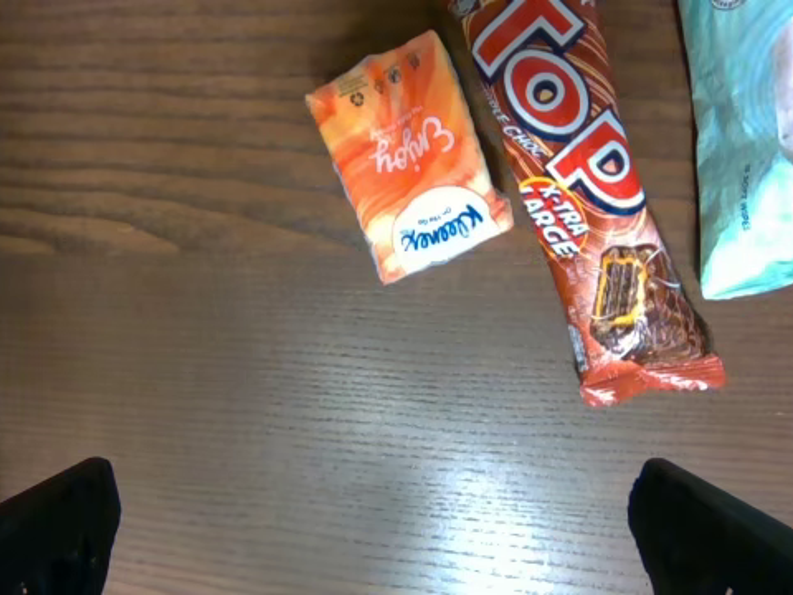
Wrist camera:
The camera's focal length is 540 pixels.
Input: Suppose you drive the end effector forward by 8.9 centimetres. Would you still come up short of the orange packet @ column 392, row 116?
Output: Yes
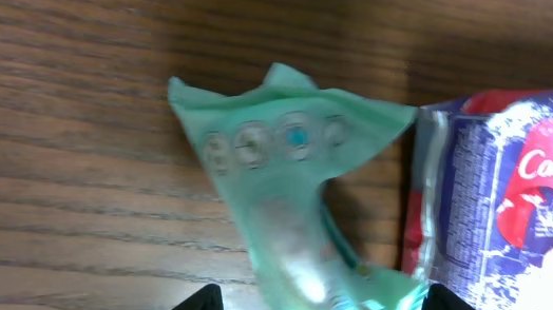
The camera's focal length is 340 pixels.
Input: Suppose you drive the end effector forward by 1.9 centimetres. Would you still come up short of the pale green packet?
Output: Yes
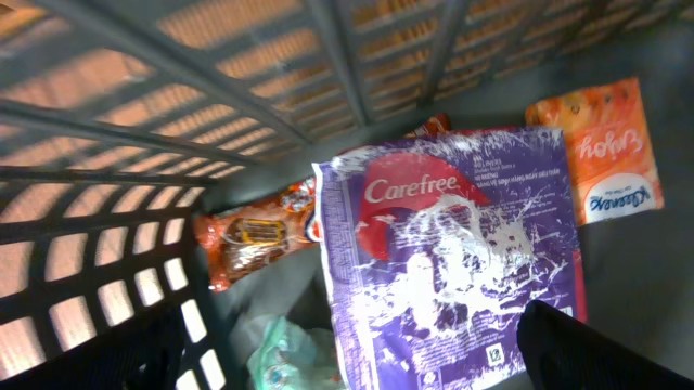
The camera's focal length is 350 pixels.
Input: Suppose you drive the end effector forward by 4 centimetres. Would you still come up short of the pale green packet @ column 293, row 363?
Output: Yes
